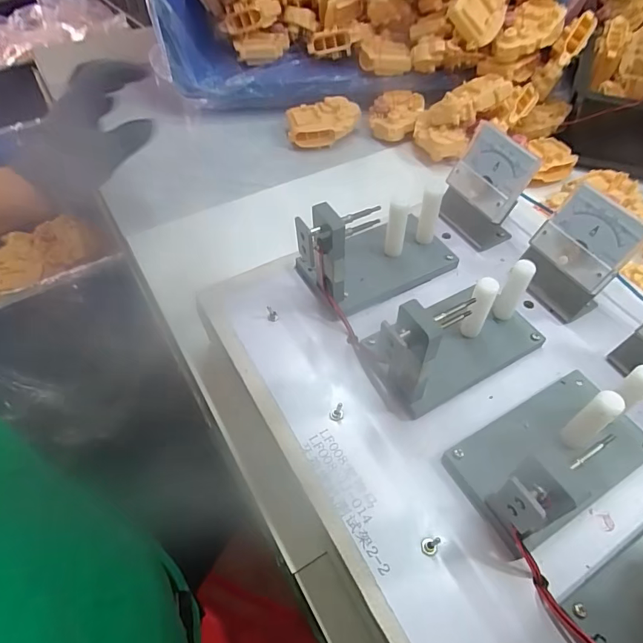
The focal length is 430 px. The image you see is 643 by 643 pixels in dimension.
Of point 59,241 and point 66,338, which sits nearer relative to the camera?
point 66,338

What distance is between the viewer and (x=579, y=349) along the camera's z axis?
0.31 metres

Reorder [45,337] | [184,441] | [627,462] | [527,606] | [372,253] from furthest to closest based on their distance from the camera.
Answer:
[184,441], [45,337], [372,253], [627,462], [527,606]

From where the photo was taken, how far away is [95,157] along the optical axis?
32.92 inches

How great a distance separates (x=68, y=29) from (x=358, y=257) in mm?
1086

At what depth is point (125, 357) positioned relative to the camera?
60.6cm

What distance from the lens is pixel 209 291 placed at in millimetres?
354

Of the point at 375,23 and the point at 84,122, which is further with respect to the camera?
the point at 84,122

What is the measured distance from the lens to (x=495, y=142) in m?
0.35

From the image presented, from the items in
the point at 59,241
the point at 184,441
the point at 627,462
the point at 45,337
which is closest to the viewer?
the point at 627,462

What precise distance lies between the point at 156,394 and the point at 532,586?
21.25 inches

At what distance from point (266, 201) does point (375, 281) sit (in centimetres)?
26.9

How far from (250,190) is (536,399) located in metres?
0.43

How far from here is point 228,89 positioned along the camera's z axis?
24.75 inches

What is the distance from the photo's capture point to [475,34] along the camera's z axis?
0.55m

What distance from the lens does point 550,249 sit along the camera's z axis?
32.2cm

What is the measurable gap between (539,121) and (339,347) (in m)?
0.48

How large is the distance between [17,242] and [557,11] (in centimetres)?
84.5

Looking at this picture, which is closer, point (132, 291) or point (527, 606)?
point (527, 606)

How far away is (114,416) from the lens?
611mm

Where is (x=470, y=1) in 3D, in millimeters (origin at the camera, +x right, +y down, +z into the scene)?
(186, -391, 550)

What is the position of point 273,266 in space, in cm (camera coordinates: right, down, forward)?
(-3.9, -4.5, 37.5)

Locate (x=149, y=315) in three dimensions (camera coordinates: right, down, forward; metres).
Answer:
(-0.229, -0.004, 0.598)
